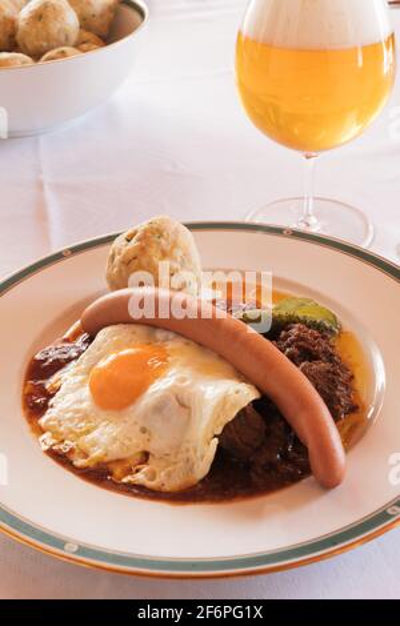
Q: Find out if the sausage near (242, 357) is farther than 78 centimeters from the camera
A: no
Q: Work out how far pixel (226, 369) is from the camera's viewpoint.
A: about 60.8 centimeters
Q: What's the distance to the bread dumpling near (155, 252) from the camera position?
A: about 67.5 centimeters
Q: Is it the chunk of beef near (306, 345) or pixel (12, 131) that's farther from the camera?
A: pixel (12, 131)
